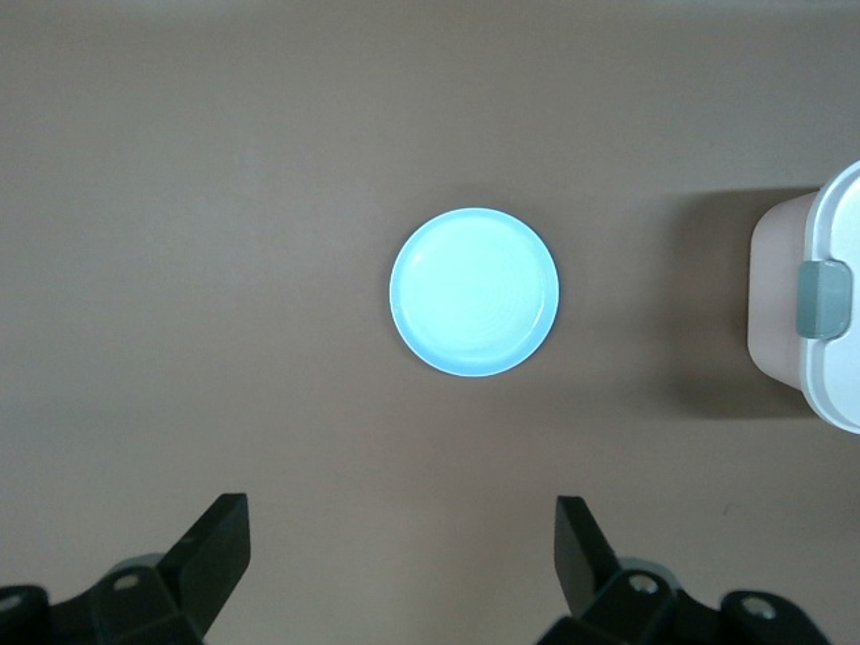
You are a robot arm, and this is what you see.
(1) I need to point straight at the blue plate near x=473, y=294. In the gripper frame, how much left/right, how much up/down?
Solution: 5.4 centimetres right / 6.2 centimetres up
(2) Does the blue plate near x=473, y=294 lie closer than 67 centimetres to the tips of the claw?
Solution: Yes
